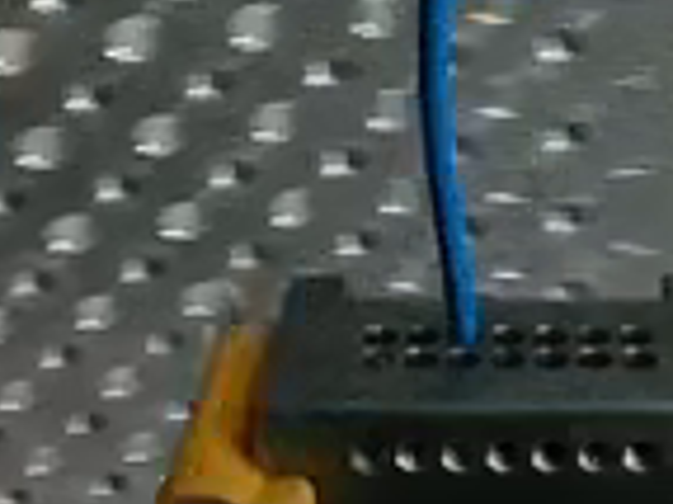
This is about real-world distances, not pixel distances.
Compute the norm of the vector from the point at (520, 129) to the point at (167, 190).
6.4cm
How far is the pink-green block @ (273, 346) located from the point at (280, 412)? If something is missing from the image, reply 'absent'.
absent
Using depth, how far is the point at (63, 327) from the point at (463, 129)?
8.7cm
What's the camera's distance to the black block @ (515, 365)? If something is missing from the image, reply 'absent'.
11.8cm
